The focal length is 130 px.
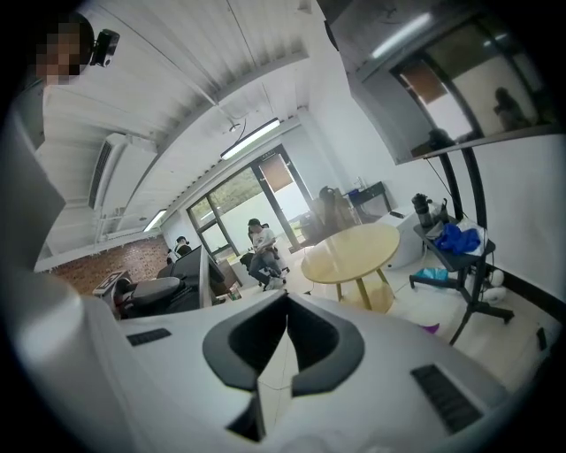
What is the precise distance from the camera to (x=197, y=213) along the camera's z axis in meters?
3.360

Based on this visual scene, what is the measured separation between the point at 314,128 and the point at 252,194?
1935mm

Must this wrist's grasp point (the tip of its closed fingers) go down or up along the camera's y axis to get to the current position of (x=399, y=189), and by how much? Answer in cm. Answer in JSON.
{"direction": "up", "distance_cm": 41.1}

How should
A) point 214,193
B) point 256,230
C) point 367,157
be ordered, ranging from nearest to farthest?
1. point 367,157
2. point 256,230
3. point 214,193

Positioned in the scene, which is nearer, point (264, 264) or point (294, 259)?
point (264, 264)

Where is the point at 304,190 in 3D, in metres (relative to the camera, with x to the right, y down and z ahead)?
(0.418, -0.745, 2.901)

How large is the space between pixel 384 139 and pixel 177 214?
4.478 metres

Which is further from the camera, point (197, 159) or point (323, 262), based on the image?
point (197, 159)

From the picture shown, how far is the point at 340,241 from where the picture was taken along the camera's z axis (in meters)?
0.802

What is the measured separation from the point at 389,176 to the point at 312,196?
1626 millimetres

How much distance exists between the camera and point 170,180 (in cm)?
219.4

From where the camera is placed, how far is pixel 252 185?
3.033m

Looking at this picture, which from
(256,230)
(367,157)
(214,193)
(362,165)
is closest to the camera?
(367,157)

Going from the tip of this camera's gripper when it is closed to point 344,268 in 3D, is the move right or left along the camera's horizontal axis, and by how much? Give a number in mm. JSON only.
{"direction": "right", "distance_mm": 253}

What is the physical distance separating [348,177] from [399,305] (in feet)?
6.824

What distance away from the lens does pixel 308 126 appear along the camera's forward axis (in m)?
2.177

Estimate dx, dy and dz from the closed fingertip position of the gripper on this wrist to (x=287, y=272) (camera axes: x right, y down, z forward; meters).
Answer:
(0.041, 0.801, 2.140)

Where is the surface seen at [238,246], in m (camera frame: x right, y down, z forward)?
(-1.243, 0.584, 3.346)

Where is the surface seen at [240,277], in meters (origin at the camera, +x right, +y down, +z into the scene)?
(-0.961, 1.142, 2.664)

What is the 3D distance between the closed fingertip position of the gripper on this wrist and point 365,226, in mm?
870

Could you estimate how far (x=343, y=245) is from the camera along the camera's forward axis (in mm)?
739

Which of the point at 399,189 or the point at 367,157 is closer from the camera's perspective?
the point at 399,189

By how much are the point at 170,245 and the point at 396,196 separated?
5349 millimetres

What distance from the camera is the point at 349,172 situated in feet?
6.711

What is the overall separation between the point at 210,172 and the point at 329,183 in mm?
2669

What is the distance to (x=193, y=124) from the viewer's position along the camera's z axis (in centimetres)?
122.7

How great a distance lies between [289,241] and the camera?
3.143 m
